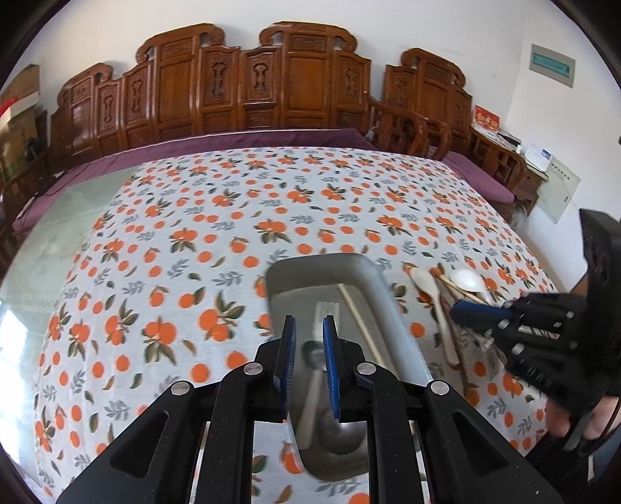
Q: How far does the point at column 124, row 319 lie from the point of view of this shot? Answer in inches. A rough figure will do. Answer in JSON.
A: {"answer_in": 9}
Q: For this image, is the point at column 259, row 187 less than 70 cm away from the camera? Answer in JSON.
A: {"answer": true}
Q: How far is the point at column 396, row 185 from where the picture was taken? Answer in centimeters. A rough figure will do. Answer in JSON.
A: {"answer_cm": 51}
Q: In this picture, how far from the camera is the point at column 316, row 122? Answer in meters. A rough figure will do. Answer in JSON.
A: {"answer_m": 1.12}
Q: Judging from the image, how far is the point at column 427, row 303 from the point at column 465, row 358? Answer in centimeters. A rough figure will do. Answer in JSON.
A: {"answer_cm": 9}
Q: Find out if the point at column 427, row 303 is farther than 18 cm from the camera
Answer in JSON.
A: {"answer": true}
